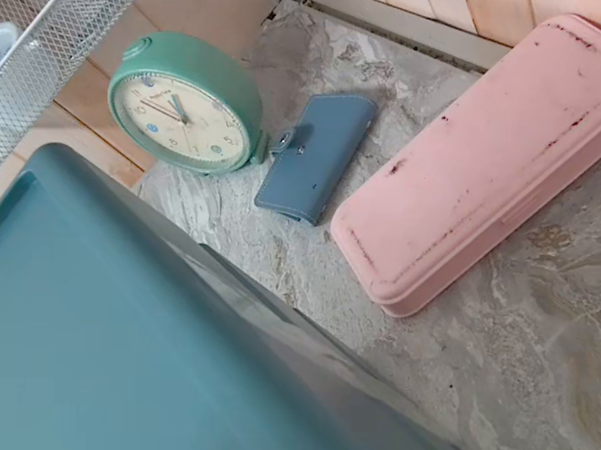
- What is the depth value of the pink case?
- 35.0 cm
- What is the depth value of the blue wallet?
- 46.4 cm
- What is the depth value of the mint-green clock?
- 47.4 cm
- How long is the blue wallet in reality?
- 11.0 cm
